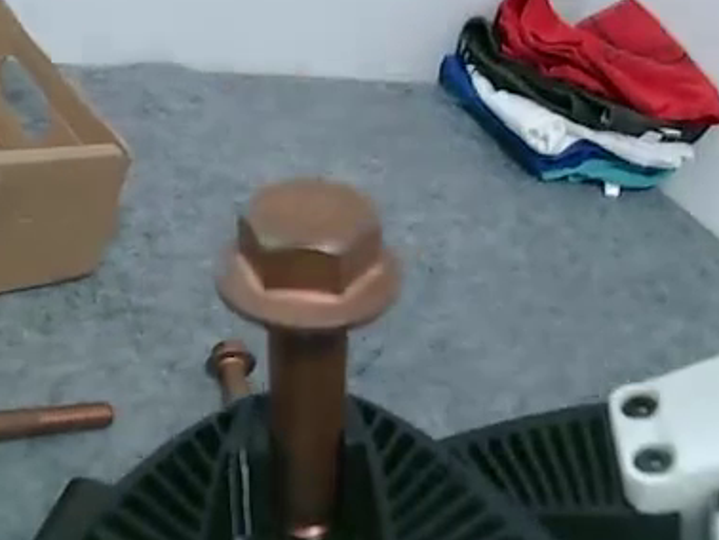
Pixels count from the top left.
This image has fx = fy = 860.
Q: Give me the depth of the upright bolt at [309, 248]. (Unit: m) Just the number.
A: 0.093
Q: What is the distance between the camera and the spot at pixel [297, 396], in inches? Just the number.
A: 4.3
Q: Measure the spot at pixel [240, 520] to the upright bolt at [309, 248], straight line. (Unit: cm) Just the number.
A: 4.3
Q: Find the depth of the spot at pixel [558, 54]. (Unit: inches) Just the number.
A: 25.8
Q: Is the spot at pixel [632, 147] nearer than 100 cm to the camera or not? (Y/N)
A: Y
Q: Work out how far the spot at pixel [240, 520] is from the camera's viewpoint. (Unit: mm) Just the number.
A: 115
